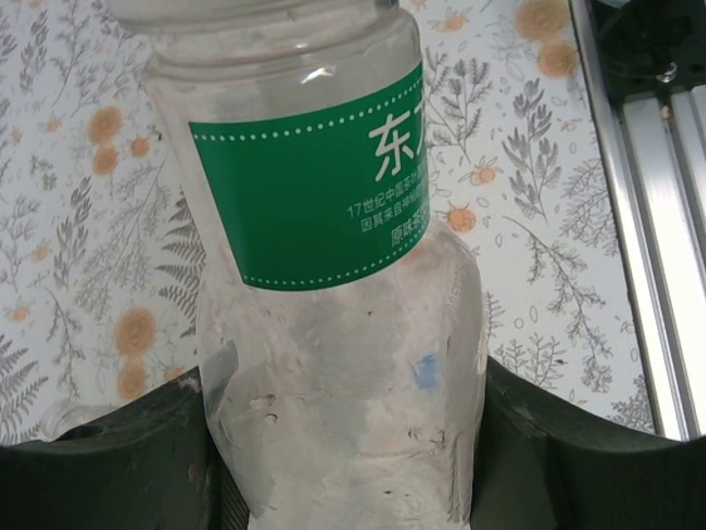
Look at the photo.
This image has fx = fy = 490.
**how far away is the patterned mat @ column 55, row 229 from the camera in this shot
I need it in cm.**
46.1 cm

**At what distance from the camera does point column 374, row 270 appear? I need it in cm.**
7.8 cm

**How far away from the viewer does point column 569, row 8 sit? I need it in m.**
0.380 m

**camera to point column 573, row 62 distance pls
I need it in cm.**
36.6 cm

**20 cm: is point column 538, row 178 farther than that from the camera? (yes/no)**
yes

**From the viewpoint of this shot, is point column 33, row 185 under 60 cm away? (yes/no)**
yes

